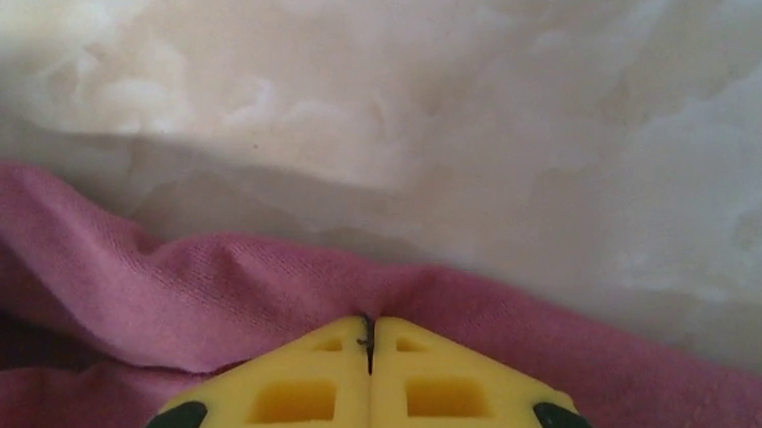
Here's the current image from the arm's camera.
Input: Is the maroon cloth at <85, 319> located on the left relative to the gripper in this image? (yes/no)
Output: yes
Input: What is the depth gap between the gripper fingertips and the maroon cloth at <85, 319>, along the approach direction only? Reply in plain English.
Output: Measured along the approach axis, the fingertips are short of the maroon cloth at <85, 319> by 0.007 metres.
